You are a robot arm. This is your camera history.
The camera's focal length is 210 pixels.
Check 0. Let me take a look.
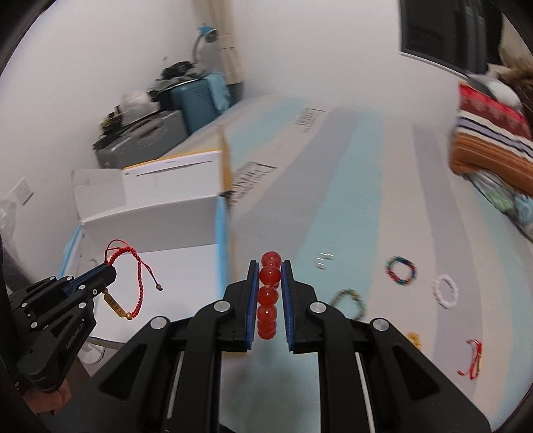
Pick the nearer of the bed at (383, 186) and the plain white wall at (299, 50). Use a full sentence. Of the bed at (383, 186) and the plain white wall at (299, 50), the lower depth value goes to the bed.
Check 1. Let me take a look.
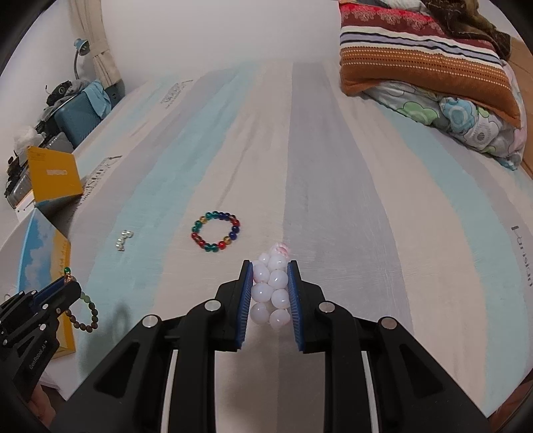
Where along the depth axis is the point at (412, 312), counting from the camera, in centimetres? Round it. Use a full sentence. Relative to the camera, the point at (412, 312) sits at a depth of 18 centimetres.
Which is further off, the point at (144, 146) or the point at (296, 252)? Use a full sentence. Of the pair the point at (144, 146) and the point at (296, 252), the one farther out is the point at (144, 146).
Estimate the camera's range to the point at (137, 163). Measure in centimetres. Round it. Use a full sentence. From the viewpoint of this photo, the point at (137, 163) is 42 centimetres away.
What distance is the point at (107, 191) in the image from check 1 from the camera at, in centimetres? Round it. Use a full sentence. In camera coordinates, the point at (107, 191) in the image from check 1 has a depth of 36 centimetres.
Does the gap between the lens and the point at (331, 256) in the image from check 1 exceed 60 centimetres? no
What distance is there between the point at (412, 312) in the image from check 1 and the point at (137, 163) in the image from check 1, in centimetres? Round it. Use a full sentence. The distance separating the point at (412, 312) in the image from check 1 and the point at (137, 163) in the image from check 1 is roughly 60 centimetres.
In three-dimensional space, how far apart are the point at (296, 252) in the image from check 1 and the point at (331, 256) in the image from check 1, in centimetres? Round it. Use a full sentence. The distance from the point at (296, 252) in the image from check 1 to the point at (331, 256) in the image from check 1 is 4 centimetres.
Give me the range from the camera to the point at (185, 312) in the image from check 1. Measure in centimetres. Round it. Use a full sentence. The camera sees the point at (185, 312) in the image from check 1 at a depth of 20 centimetres.
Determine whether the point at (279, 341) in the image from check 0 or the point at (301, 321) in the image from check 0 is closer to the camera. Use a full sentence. For the point at (279, 341) in the image from check 0 versus the point at (301, 321) in the image from check 0, closer to the camera is the point at (301, 321) in the image from check 0.
